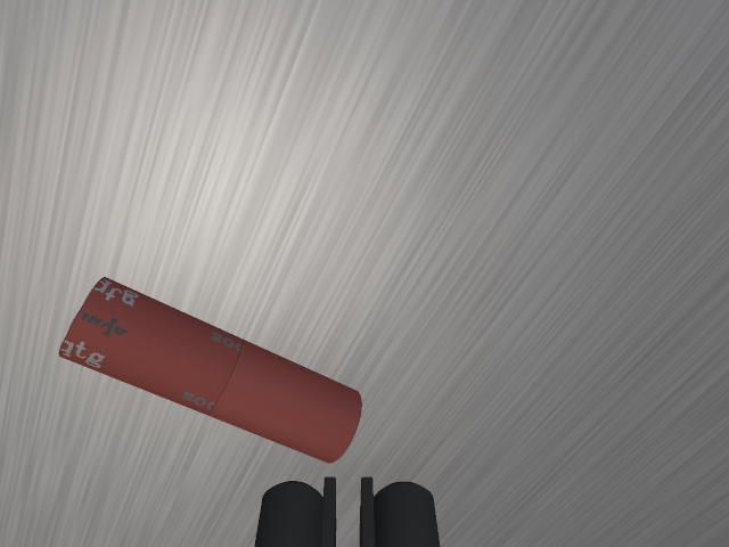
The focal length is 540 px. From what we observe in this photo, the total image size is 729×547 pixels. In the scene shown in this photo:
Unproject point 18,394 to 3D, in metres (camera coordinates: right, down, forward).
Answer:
(-0.069, 0.024, 0.107)

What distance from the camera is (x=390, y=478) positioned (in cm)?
12.2

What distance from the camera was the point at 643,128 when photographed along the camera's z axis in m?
0.079

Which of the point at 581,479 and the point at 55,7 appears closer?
the point at 55,7

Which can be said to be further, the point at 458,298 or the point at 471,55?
the point at 458,298

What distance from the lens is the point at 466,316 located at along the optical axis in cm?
9.7

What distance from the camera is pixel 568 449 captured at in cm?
11.7

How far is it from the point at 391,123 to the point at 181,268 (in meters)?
0.043

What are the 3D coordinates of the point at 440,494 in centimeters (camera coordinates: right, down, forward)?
(1.8, 5.2, 12.5)

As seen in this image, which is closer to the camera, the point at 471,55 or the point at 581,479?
the point at 471,55

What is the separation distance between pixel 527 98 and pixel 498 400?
0.198 feet

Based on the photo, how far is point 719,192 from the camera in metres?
0.084

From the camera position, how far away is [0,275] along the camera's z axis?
0.300 feet

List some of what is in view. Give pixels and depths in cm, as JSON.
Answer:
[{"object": "battery", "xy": [211, 372], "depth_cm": 8.7}]

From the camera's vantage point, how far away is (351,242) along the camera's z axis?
8.9 centimetres

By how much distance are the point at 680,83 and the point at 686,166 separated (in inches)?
0.52

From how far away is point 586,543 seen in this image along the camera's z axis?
0.137 metres
